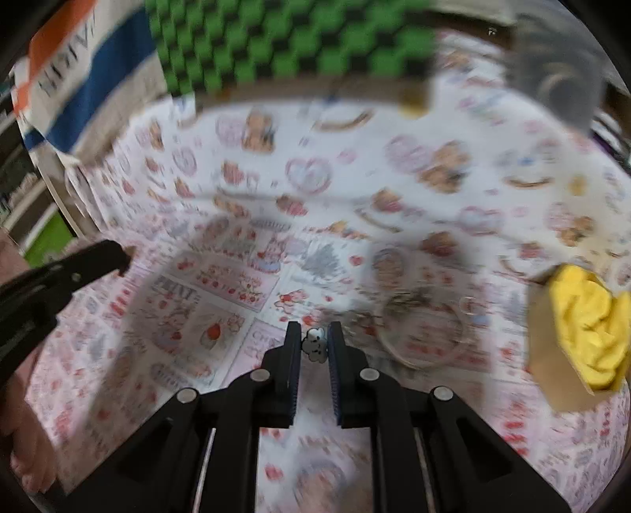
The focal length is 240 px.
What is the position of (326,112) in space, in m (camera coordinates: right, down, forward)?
(0.008, -0.096, 0.129)

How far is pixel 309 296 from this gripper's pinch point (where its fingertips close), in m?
0.05

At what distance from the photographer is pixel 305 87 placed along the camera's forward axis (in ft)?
0.39

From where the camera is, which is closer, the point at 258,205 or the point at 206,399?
the point at 206,399

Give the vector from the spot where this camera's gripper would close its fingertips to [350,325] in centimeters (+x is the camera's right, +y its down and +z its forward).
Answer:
(2.4, 0.4, 3.1)

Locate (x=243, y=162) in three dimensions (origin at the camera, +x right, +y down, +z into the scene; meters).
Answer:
(-0.058, -0.086, 0.181)

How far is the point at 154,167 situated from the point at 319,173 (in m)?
0.21

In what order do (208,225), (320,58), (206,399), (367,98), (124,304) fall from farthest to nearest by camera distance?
(208,225) > (124,304) > (367,98) > (320,58) > (206,399)

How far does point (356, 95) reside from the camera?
114 millimetres

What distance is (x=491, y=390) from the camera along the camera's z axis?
11.4 cm

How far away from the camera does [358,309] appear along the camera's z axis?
168mm

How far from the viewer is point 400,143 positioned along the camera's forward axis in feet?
0.42

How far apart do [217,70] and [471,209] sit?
0.19 metres

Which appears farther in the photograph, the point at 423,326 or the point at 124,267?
the point at 423,326

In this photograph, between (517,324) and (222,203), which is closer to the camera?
(517,324)

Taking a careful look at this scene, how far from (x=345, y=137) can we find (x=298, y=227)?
0.339 feet

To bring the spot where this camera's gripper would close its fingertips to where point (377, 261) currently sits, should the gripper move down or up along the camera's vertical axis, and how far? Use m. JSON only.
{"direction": "up", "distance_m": 0.041}

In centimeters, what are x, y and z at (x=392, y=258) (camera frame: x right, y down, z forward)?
(6.4, -0.6, 19.0)

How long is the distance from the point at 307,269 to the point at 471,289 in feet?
0.45

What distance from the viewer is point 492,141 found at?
0.327ft

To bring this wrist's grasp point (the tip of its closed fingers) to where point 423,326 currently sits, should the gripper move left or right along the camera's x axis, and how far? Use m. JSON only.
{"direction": "right", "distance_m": 0.075}

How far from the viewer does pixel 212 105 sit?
14.5 cm

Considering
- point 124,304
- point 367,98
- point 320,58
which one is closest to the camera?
point 320,58

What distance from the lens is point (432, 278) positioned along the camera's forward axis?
0.17 meters

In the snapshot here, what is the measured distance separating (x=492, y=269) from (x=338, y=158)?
162 millimetres

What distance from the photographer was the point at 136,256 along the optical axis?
0.754 feet

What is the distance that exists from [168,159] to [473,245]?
303 mm
